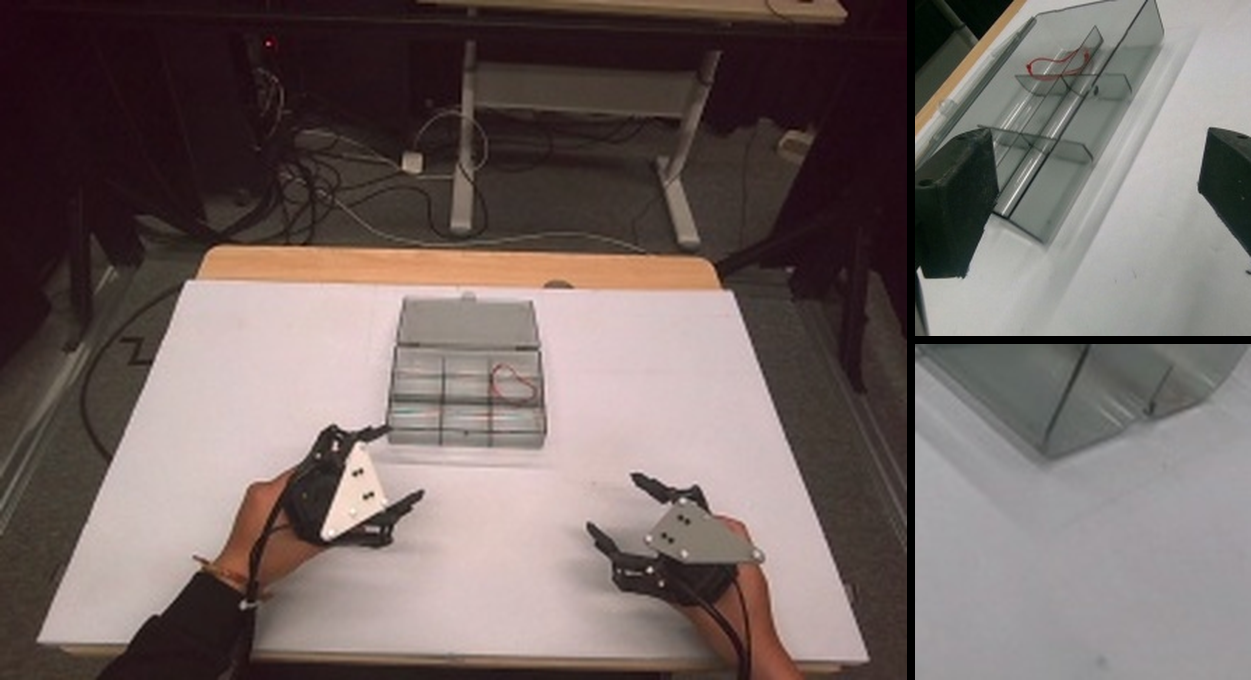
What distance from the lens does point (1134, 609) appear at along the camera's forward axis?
18.7 cm

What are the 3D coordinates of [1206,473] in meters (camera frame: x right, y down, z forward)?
(0.042, -0.013, 0.255)

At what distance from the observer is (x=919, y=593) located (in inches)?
6.35

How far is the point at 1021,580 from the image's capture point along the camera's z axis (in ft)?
0.584

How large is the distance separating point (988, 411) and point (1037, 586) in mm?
71

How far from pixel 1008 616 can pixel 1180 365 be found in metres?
0.119

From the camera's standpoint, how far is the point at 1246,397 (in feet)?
1.035

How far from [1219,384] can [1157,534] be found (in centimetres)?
10.1

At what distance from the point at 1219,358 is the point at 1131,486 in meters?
0.071

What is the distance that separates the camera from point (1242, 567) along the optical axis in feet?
0.725

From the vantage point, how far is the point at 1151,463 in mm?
246

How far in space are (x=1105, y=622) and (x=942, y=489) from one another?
2.25 inches

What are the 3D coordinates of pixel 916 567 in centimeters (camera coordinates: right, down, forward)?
(-4.0, 1.3, 16.7)

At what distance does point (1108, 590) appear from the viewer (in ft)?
0.619

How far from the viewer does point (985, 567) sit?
0.176m

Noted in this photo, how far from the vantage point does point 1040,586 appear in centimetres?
17.9

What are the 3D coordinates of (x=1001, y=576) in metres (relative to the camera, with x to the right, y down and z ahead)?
(-0.021, 0.016, 0.177)
